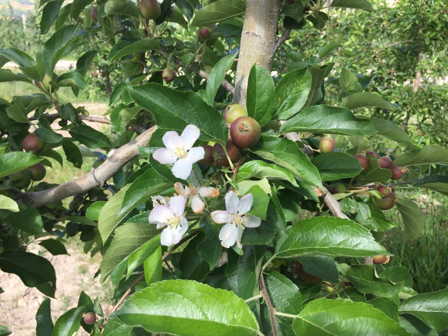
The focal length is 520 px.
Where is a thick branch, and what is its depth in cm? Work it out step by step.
Position in the image: (89, 179)
Edge pixels: (30, 205), (156, 127)
Size in pixels = √((156 − 30)² + (205 − 127)²) = 148 px
Physical size ≈ 17.0 cm
Depth = focal length × physical size ÷ size in pixels = 520 × 17.0 ÷ 148 = 59.7 cm
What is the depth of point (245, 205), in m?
0.372
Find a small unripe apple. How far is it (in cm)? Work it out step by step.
Position in the image: (245, 131)
Edge pixels: (243, 116), (246, 147)
Size in pixels = √((246 − 243)² + (147 − 116)²) = 31 px
Physical size ≈ 2.5 cm
Depth = focal length × physical size ÷ size in pixels = 520 × 2.5 ÷ 31 = 41.9 cm
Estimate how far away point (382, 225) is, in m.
0.493
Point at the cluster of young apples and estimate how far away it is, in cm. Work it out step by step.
Position in the image: (236, 137)
Edge pixels: (214, 164), (248, 116)
Size in pixels = √((248 − 214)² + (164 − 116)²) = 59 px
Physical size ≈ 4.8 cm
Depth = focal length × physical size ÷ size in pixels = 520 × 4.8 ÷ 59 = 42.3 cm
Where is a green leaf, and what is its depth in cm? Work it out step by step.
Position in the image: (327, 239)
Edge pixels: (280, 238), (380, 245)
Size in pixels = √((380 − 280)² + (245 − 238)²) = 100 px
Physical size ≈ 7.3 cm
Depth = focal length × physical size ÷ size in pixels = 520 × 7.3 ÷ 100 = 38.0 cm
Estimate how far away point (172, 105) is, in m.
0.417
